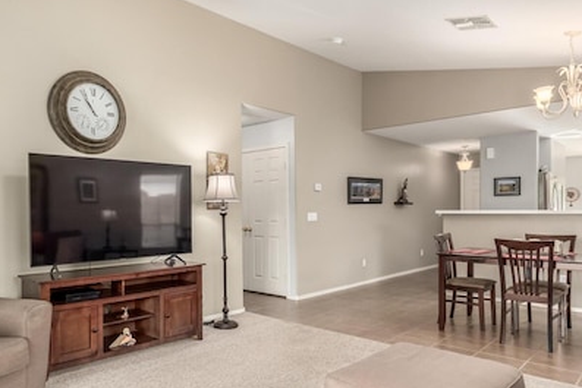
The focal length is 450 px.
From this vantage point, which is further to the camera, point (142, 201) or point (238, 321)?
point (238, 321)

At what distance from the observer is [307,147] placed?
20.0 ft

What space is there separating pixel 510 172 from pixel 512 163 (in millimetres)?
143

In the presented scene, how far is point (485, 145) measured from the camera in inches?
322

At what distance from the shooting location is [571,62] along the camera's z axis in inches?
201

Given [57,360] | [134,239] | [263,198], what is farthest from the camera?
[263,198]

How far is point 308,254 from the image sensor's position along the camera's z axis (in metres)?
6.08

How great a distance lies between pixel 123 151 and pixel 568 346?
13.6 ft

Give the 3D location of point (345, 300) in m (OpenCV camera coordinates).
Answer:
(0.67, 1.38, 5.89)

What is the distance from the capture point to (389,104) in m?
6.96

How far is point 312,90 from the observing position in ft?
20.4

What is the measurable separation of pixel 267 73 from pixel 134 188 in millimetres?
2502

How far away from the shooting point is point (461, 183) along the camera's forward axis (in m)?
10.7

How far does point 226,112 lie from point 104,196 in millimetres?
1936

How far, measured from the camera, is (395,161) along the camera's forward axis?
8.11 metres

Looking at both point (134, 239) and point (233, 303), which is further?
point (233, 303)

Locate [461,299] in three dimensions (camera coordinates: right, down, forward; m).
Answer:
(2.05, 1.31, 5.86)

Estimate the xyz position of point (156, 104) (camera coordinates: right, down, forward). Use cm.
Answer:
(-130, -86, 428)

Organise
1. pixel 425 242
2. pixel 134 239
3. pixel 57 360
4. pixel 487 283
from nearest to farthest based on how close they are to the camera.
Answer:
pixel 57 360 → pixel 134 239 → pixel 487 283 → pixel 425 242

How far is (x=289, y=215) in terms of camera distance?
5.97 metres

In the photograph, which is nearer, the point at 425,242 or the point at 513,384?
the point at 513,384

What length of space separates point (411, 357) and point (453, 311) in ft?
10.1

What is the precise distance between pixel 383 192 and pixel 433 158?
2.31 metres
